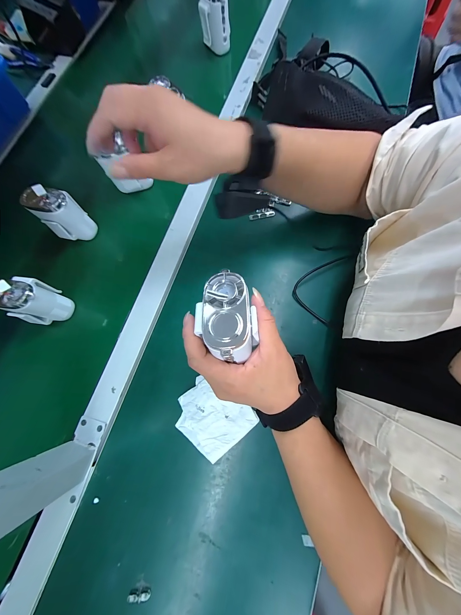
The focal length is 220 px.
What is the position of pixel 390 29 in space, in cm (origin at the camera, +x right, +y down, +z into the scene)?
(42.9, -74.4, 58.9)

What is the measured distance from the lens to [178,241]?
0.358 m

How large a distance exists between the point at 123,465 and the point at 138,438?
35 mm

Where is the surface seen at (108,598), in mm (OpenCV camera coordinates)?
(-140, 334, 253)

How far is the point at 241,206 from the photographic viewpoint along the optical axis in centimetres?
25.8

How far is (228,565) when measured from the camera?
0.860 feet

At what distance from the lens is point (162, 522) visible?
0.898 feet

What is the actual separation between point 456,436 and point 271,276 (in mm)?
260

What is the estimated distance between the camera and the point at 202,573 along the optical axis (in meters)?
0.258

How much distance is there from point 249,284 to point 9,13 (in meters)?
0.875

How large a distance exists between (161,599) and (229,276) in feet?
1.213

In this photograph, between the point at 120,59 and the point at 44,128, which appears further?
the point at 120,59

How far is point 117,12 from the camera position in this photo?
59.3 centimetres

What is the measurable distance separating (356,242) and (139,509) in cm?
47.3

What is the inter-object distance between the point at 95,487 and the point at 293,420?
0.901 ft

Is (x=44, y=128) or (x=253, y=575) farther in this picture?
(x=44, y=128)

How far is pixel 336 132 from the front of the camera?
266 millimetres

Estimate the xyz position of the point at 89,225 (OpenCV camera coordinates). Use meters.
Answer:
(-0.237, -0.137, 0.370)

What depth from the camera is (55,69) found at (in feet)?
1.679

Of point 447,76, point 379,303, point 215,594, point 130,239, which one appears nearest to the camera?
point 379,303

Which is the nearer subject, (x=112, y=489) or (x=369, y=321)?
(x=369, y=321)

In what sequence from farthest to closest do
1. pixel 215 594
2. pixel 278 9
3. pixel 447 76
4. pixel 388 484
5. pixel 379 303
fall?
pixel 447 76
pixel 278 9
pixel 215 594
pixel 379 303
pixel 388 484

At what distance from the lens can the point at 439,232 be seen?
18.8cm
